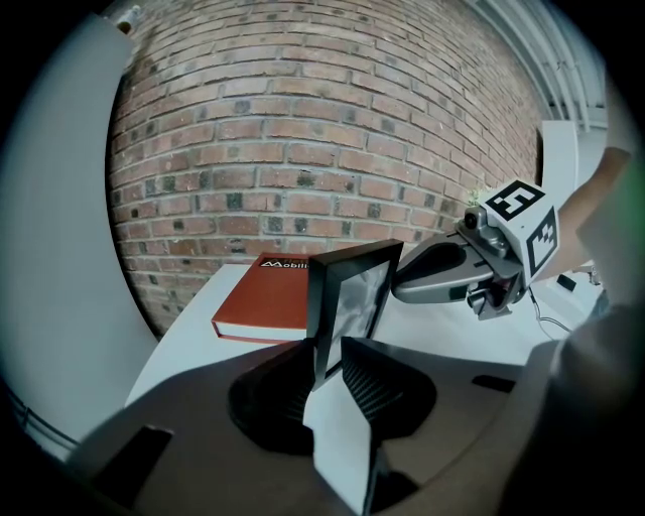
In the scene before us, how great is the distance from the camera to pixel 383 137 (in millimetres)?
319

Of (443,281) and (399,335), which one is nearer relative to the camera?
(443,281)

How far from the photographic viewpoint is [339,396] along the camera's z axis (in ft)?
0.439

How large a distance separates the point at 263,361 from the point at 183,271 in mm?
514

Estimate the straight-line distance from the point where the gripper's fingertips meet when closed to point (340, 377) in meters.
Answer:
0.102

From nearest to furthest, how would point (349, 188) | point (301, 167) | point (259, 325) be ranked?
point (259, 325) → point (301, 167) → point (349, 188)

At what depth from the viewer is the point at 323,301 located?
99 millimetres

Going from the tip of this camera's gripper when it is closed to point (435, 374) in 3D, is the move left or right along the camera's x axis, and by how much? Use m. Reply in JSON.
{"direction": "right", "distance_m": 0.034}

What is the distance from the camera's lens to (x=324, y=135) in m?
0.304

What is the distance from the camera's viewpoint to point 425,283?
14.1cm

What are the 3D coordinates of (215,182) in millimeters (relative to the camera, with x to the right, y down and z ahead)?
(-268, -189, 305)

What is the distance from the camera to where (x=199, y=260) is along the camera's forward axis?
372 millimetres

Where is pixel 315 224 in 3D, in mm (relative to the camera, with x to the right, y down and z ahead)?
(-21, -91, 390)

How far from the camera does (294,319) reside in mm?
195

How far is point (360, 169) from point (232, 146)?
31.9 cm

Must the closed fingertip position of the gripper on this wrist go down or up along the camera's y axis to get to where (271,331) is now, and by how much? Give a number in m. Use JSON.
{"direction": "down", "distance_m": 0.040}

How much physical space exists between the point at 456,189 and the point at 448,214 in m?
0.091

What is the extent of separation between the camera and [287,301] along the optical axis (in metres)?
0.226

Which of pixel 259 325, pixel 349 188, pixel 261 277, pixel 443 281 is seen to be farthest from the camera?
pixel 349 188

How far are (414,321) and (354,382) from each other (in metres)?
0.226

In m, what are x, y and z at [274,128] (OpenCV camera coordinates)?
(-0.115, -0.305, 0.280)

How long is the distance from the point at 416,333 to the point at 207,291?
1.349ft

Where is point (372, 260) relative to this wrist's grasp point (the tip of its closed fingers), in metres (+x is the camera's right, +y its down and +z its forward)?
(0.031, -0.052, 0.009)

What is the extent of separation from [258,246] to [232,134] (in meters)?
0.291

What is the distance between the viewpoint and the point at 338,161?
334 millimetres

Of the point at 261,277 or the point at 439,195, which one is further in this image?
the point at 439,195

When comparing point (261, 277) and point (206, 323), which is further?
point (261, 277)
